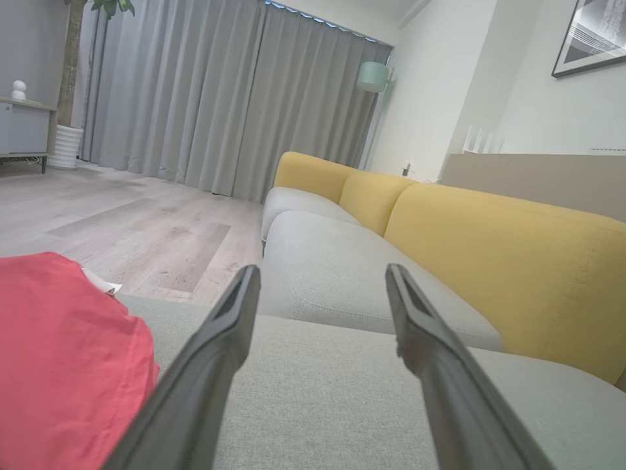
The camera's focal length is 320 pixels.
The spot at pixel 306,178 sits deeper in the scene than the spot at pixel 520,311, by 2.1 m.
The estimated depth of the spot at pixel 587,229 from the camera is 0.7 m.
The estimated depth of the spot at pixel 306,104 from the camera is 3.6 m.
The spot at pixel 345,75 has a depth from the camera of 3.6 m.
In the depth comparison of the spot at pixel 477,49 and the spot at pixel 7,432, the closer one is the spot at pixel 7,432.
